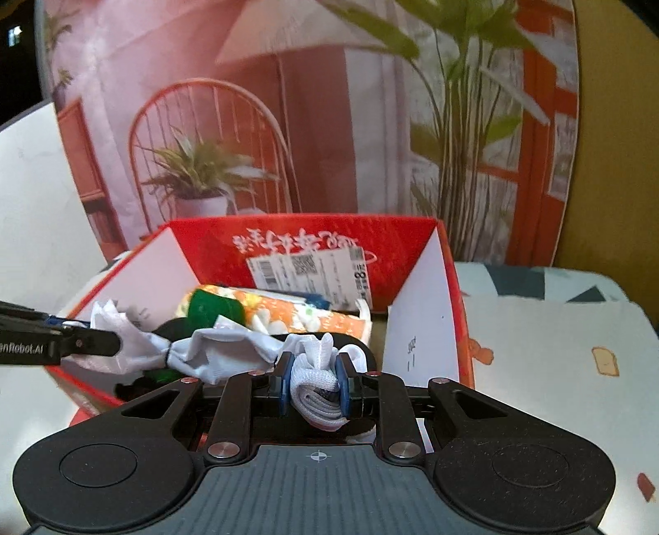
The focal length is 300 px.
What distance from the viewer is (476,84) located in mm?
338

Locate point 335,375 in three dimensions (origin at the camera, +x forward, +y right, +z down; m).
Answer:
(0.119, 0.009, 0.035)

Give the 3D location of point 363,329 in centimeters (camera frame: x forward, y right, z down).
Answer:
(26.5, 4.4, 3.7)

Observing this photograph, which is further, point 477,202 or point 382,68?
point 477,202

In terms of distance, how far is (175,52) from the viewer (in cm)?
41.2

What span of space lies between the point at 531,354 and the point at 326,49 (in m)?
0.51

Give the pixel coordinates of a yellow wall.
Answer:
(609, 143)

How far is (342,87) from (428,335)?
409mm

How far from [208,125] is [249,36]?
192 mm

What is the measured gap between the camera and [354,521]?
39 millimetres

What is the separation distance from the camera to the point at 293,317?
0.920ft

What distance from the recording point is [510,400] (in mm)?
236

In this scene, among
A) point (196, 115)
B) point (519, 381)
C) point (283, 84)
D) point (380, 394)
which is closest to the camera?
point (380, 394)

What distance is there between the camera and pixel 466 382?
5.11 inches

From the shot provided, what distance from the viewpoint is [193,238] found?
341 mm

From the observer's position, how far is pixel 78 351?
18.0 centimetres

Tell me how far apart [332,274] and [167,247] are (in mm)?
197

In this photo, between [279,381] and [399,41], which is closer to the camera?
[279,381]
